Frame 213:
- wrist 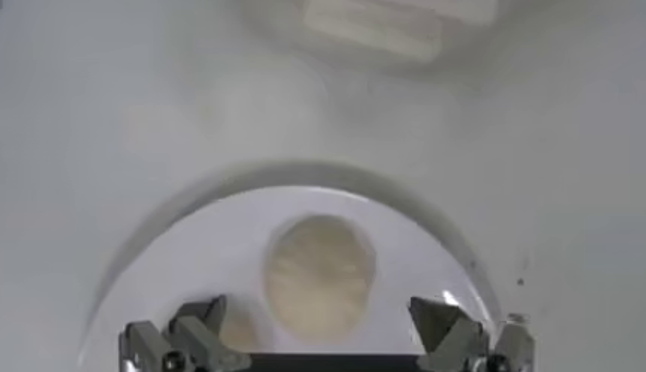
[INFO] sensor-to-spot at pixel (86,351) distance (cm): 34.1
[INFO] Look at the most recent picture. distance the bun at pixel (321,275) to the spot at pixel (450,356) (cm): 21.9
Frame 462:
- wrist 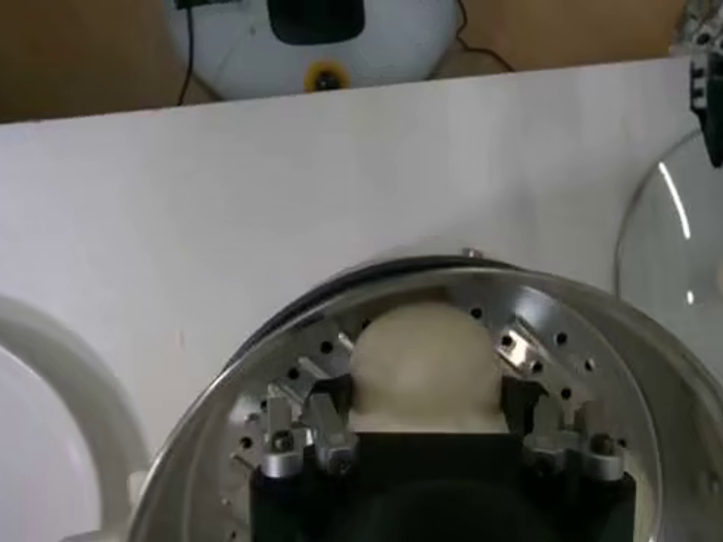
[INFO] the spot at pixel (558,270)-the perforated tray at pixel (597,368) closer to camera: perforated tray at pixel (597,368)
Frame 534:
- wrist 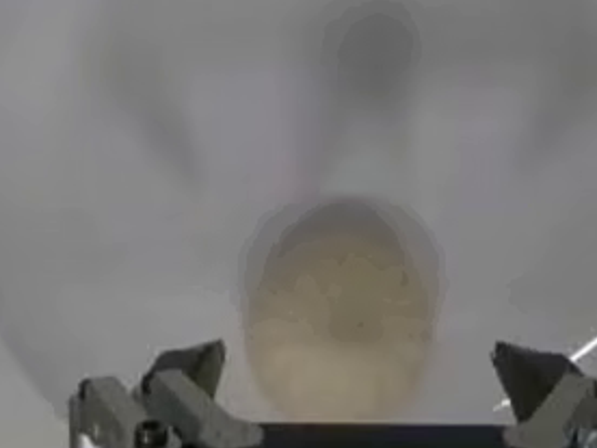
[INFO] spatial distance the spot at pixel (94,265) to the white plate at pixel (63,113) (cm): 6.5
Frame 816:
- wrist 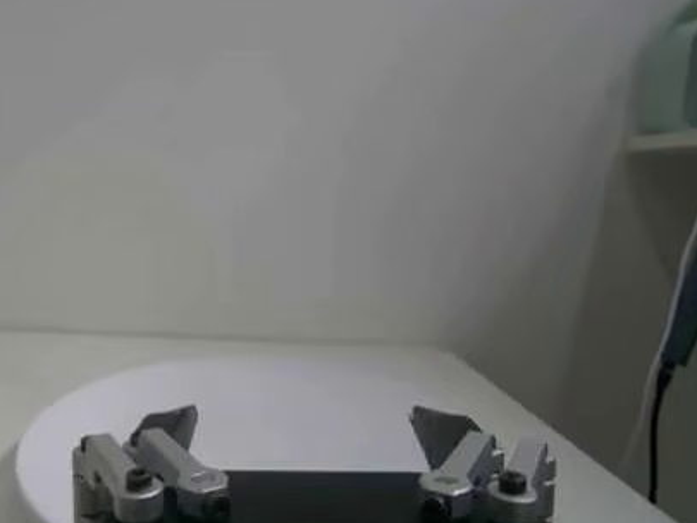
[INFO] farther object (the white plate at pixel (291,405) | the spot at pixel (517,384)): spot at pixel (517,384)
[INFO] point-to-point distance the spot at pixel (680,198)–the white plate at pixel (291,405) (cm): 61.3
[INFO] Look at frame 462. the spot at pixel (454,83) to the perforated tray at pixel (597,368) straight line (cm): 26.7
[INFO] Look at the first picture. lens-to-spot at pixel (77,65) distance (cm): 37.8
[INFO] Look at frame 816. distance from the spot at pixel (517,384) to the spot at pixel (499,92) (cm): 38.5
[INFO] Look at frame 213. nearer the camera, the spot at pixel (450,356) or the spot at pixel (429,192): spot at pixel (450,356)
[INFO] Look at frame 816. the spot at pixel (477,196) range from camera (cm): 73.8
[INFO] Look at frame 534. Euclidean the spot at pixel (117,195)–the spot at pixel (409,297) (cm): 13.5
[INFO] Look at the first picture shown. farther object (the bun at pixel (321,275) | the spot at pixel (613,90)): spot at pixel (613,90)
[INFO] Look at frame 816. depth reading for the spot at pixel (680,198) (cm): 80.4
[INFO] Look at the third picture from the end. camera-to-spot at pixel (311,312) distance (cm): 22.0
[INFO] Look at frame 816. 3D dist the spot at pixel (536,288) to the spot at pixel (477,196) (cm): 15.0
